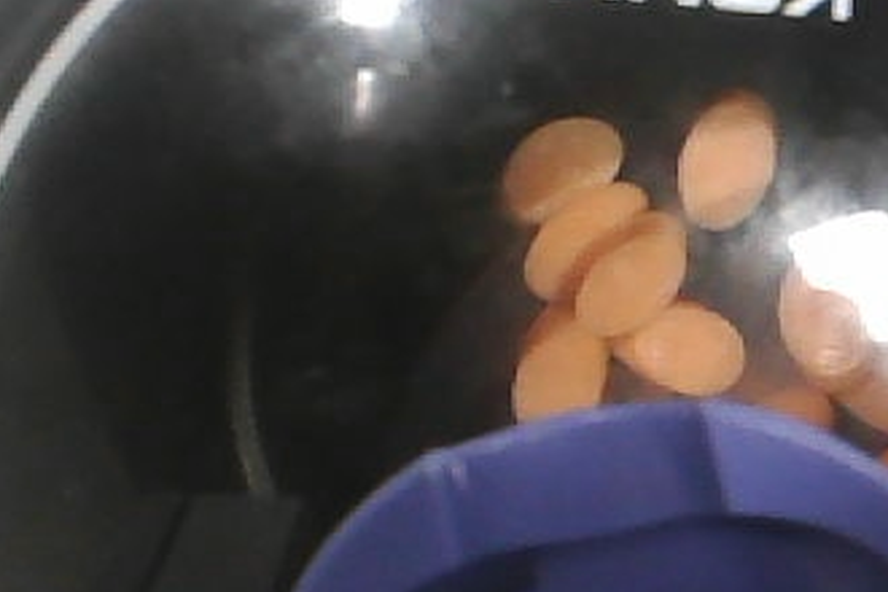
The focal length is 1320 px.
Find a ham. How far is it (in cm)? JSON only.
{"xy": [636, 281], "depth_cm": 24.3}
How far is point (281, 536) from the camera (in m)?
0.103
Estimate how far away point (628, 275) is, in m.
0.243
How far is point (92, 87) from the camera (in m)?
0.164
